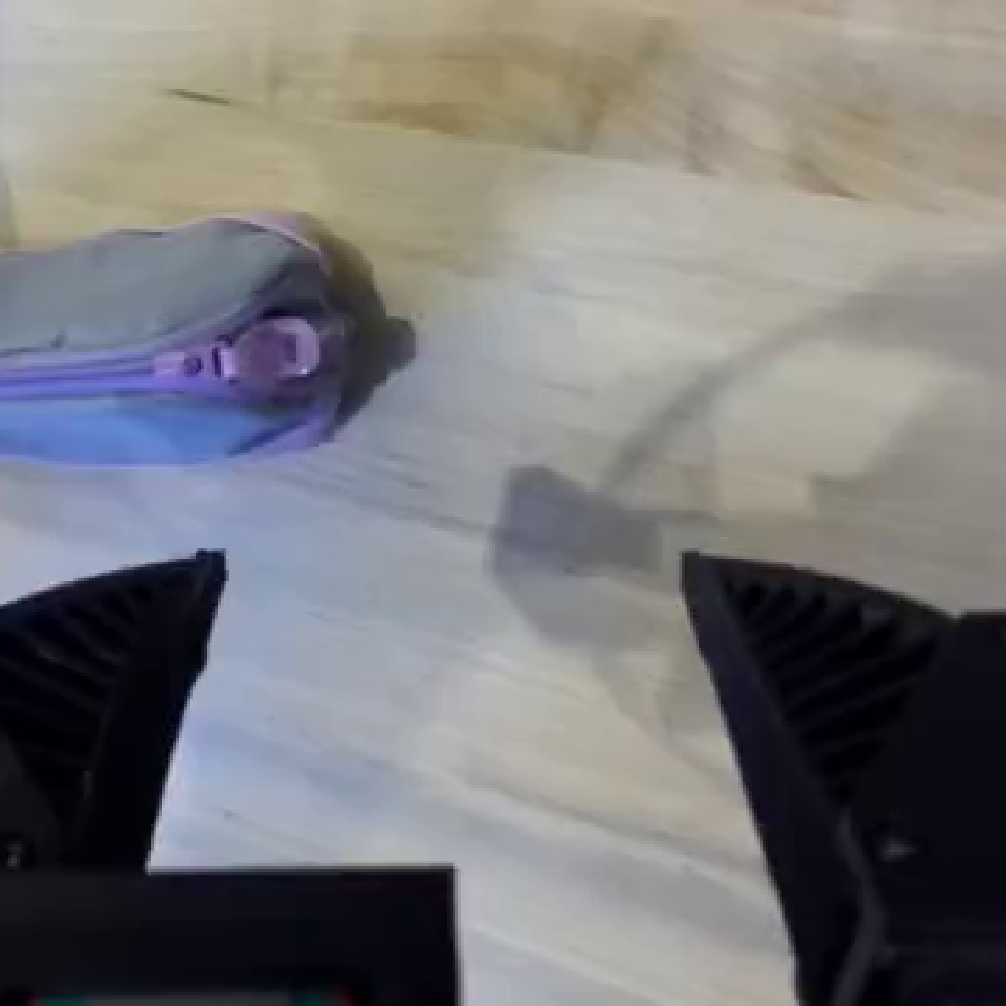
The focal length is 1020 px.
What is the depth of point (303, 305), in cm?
32.4
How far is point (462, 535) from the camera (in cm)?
37.0
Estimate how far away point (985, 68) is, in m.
0.304
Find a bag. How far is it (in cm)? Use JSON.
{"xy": [71, 336], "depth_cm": 30.4}
